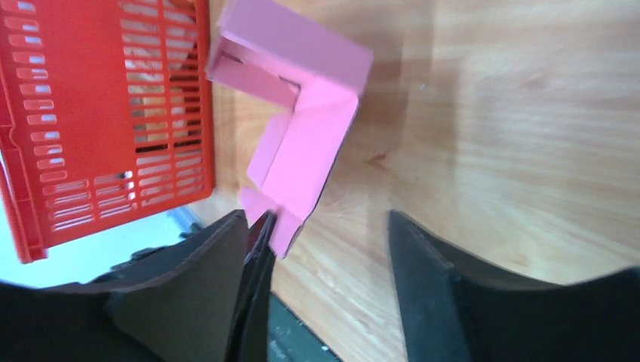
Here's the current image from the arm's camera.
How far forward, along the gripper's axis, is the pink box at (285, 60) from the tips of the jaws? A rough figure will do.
0.08 m
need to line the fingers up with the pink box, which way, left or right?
Left
